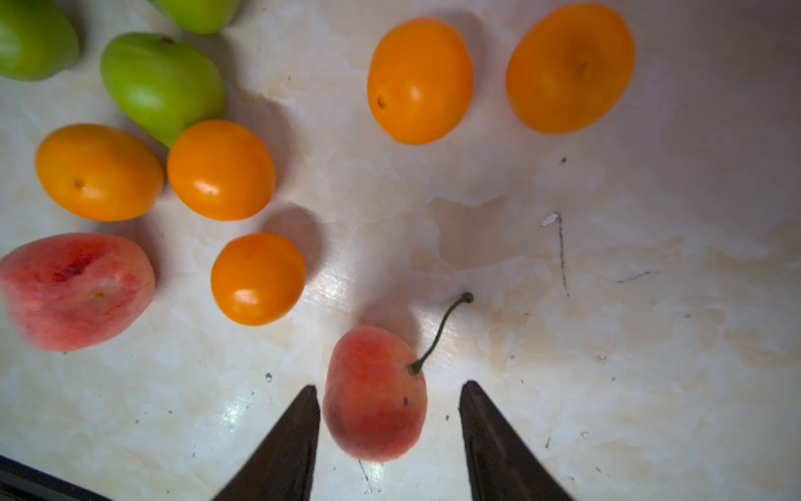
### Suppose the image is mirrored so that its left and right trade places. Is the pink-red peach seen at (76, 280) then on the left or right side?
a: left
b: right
b

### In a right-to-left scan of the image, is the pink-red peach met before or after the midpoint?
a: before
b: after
b

